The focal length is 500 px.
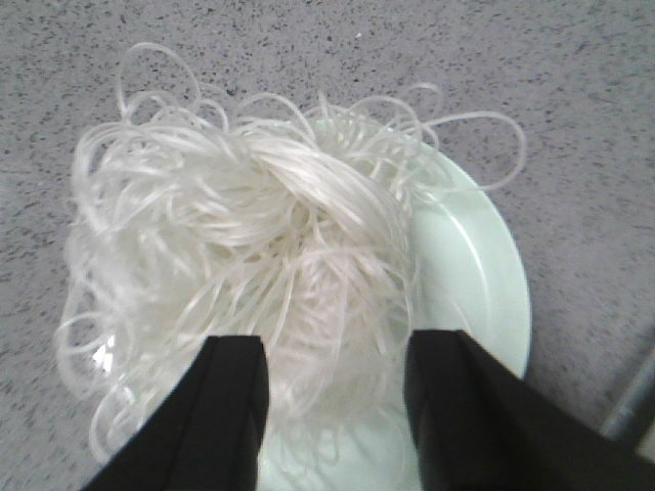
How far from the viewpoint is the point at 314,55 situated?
0.944 feet

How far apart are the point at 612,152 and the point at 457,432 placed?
0.237 metres

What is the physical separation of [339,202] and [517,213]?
0.116m

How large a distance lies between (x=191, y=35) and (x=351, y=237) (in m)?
0.179

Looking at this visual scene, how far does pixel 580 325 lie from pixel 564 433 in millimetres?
187

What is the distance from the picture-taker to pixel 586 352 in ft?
0.773

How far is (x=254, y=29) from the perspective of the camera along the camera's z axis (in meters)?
0.294

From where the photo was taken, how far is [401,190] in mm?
252

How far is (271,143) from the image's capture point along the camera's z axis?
0.615 ft

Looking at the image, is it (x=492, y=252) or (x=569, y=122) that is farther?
(x=569, y=122)

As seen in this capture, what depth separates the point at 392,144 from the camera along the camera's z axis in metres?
0.252

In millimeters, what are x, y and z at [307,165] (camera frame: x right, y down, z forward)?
(-6, -25, 185)

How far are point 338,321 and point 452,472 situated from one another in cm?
11.3

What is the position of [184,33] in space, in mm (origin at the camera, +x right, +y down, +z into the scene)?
(-81, -116, 294)

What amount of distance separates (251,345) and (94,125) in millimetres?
217

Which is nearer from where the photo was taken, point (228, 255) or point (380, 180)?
point (228, 255)

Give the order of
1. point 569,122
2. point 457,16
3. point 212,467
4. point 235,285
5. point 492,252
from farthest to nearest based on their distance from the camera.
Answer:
point 457,16, point 569,122, point 492,252, point 235,285, point 212,467

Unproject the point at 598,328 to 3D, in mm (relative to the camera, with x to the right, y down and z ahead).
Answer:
(129, 45, 239)

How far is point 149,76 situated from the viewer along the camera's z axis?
0.936 feet

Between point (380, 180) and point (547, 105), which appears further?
point (547, 105)

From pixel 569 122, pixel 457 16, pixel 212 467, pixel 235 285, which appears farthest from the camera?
pixel 457 16

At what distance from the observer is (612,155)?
0.266 m

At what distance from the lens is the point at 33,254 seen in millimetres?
255
